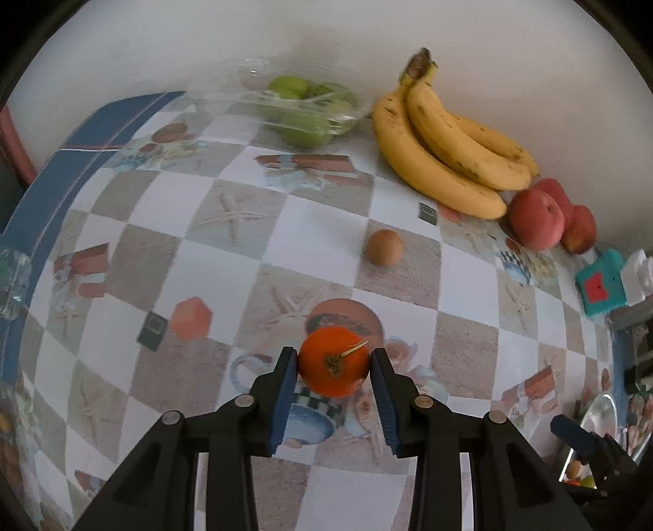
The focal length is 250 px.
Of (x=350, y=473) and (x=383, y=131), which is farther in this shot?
(x=383, y=131)

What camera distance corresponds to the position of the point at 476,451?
0.060m

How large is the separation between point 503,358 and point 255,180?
26.3 centimetres

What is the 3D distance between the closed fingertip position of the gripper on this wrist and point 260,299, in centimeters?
6.2

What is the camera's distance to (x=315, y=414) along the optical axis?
0.141 metres

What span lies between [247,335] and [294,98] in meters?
0.248

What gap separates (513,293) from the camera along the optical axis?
0.653ft

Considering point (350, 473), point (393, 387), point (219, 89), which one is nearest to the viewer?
point (393, 387)

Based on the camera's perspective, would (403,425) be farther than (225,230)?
No

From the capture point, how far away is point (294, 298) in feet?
0.544

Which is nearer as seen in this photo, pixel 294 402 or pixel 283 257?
pixel 294 402

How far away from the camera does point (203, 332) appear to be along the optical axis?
0.483 ft

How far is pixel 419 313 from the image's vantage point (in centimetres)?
17.5

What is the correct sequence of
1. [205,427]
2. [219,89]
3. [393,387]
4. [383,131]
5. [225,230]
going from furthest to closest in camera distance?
[219,89] → [383,131] → [225,230] → [393,387] → [205,427]

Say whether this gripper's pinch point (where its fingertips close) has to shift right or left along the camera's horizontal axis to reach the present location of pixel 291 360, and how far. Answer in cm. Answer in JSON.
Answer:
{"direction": "left", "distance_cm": 1.8}

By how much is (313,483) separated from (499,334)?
0.613 feet

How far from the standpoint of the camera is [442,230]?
208mm

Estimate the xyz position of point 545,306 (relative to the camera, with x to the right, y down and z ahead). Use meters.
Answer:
(0.239, 0.022, 0.203)

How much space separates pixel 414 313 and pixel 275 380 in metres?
0.118

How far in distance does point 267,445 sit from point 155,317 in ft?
0.437

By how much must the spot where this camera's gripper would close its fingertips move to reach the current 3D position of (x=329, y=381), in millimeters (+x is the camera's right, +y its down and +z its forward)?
(0, 9, -18)

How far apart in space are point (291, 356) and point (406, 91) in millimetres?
248

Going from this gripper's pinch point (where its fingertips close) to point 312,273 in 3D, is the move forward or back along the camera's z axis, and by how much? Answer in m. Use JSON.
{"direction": "forward", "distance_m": 0.043}

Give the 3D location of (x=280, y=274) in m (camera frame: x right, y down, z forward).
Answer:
(-0.034, -0.009, 0.170)

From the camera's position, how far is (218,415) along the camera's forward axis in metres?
0.069

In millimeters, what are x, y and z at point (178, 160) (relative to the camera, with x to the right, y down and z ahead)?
(-153, -127, 194)

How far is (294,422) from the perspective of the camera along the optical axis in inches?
5.41
